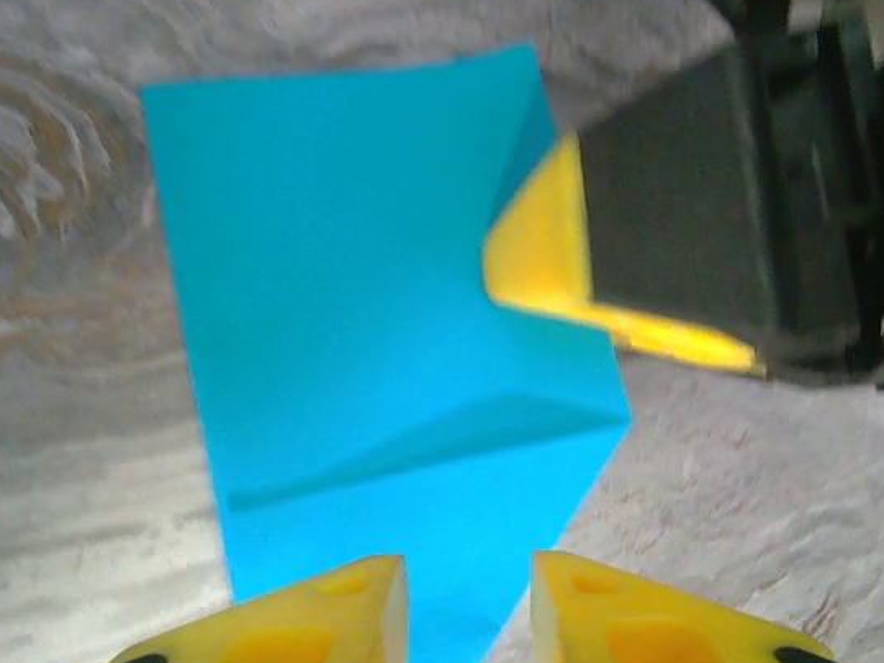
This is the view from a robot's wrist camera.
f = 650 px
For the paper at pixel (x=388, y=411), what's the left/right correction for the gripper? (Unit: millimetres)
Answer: left by 18 mm
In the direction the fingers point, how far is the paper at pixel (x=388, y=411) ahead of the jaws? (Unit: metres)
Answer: approximately 0.062 m
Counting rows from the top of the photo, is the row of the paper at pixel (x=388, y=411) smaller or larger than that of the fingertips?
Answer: smaller
